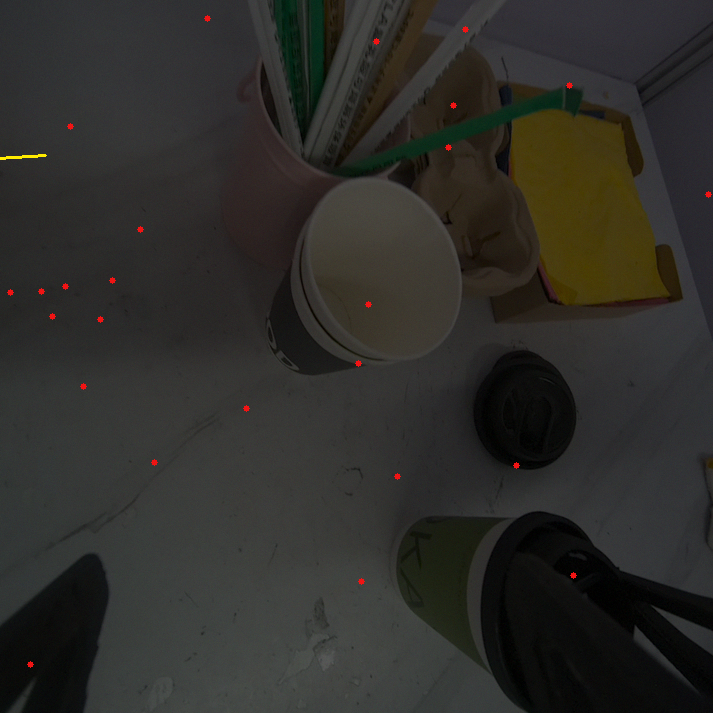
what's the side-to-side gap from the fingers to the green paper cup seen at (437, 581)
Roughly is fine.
74 mm right
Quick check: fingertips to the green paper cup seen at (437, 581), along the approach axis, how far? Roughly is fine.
93 mm
